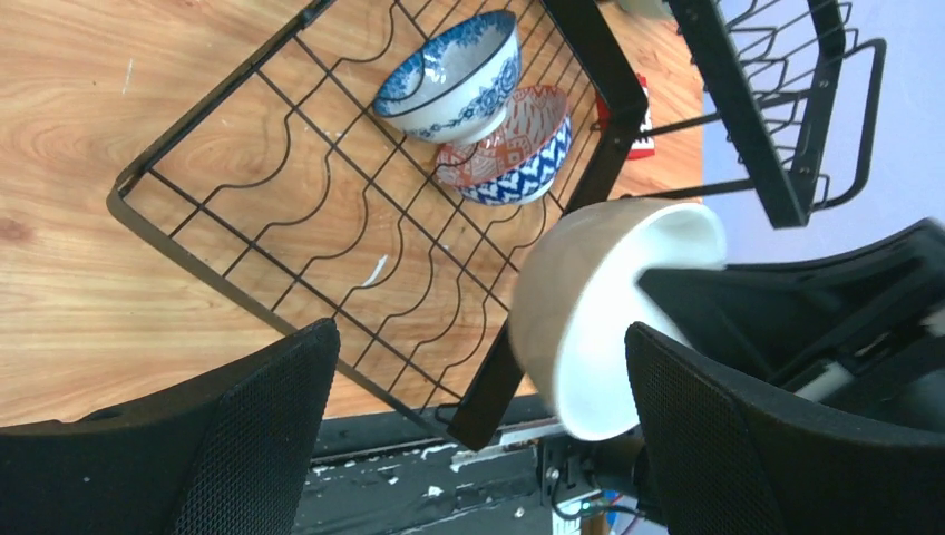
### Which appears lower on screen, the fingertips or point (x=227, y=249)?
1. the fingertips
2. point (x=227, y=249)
1

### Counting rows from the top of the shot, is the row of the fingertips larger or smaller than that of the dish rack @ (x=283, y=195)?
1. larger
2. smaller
1

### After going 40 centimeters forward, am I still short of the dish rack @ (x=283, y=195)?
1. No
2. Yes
1

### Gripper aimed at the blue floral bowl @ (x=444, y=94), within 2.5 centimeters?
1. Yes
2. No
2

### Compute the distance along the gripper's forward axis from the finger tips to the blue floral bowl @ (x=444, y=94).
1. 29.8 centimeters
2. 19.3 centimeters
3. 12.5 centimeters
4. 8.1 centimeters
2

